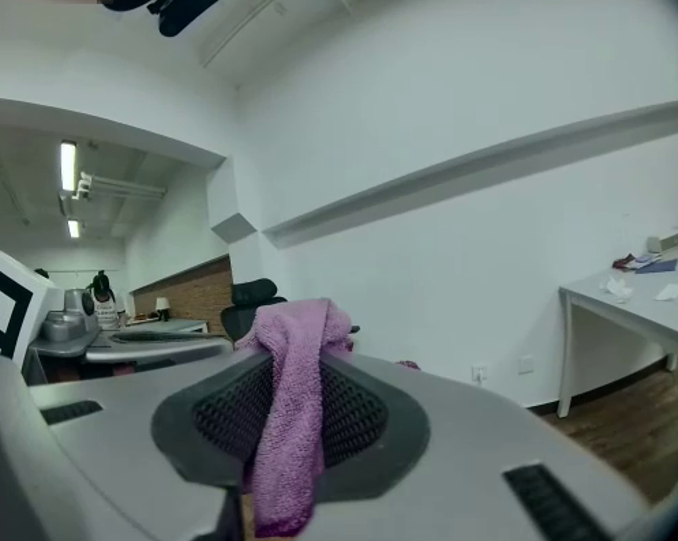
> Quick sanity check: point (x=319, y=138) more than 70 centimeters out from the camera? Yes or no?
Yes
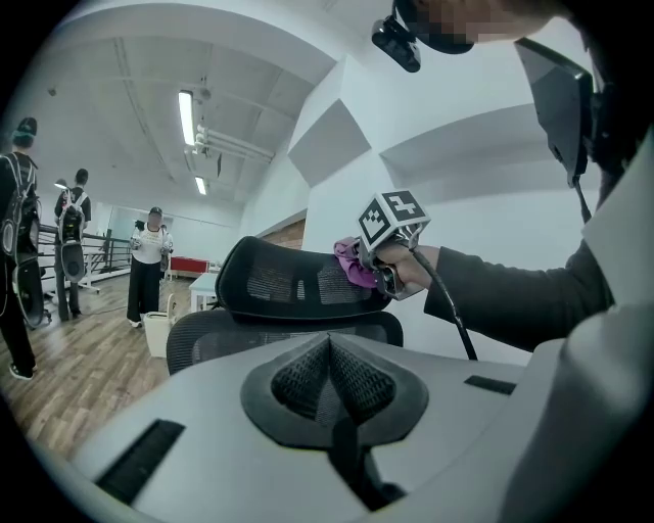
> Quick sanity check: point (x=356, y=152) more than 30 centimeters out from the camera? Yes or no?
Yes
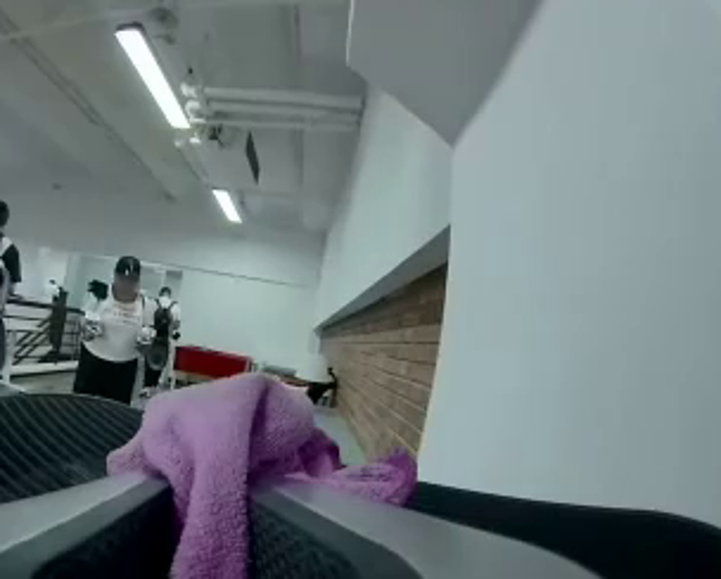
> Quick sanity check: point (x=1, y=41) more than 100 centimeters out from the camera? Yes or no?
Yes
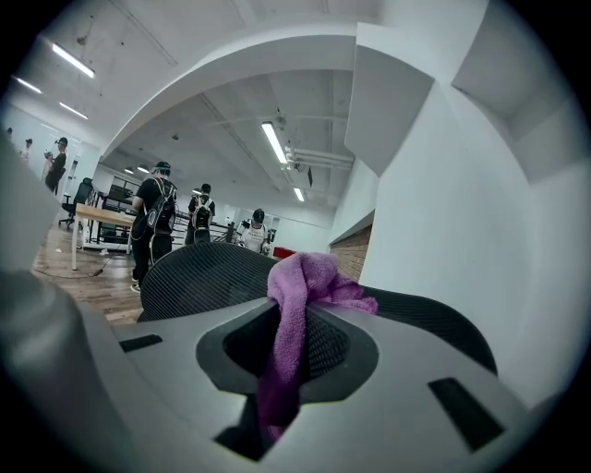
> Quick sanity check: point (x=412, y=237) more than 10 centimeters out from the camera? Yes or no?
Yes
